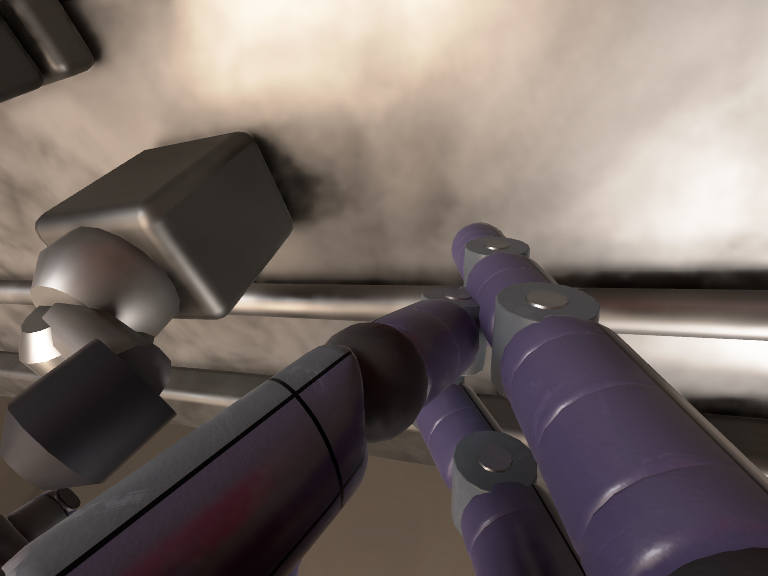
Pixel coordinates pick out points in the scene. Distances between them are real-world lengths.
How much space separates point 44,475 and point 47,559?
0.263 feet

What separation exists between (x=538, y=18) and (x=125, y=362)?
0.171 m

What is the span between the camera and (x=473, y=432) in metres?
0.115

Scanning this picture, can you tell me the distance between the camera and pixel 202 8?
16.9 cm

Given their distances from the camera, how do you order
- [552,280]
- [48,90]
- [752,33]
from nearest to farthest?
[552,280]
[752,33]
[48,90]

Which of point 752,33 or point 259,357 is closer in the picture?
point 752,33

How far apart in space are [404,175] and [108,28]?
0.490 feet

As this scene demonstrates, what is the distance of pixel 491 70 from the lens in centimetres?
15.4

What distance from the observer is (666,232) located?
17.6 centimetres

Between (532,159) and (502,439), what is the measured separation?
0.380 feet

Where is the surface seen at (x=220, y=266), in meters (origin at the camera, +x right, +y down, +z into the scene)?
(-0.070, -0.009, 0.177)

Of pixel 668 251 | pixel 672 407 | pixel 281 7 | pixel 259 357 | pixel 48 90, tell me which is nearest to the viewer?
pixel 672 407

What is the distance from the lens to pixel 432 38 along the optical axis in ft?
0.501

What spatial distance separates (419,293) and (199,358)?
0.253 meters

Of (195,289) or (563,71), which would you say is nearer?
(563,71)

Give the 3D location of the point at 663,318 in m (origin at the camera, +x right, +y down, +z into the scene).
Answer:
(0.122, 0.013, 0.180)

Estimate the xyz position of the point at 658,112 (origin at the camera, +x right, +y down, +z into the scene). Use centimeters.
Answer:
(9.8, -6.3, 14.8)

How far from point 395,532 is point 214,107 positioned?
1747 mm

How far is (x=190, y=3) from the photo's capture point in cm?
17.0

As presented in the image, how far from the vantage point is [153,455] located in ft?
7.272

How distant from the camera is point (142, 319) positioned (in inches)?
6.33

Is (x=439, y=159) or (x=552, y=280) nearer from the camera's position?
(x=552, y=280)

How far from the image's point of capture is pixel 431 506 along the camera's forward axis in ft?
5.379
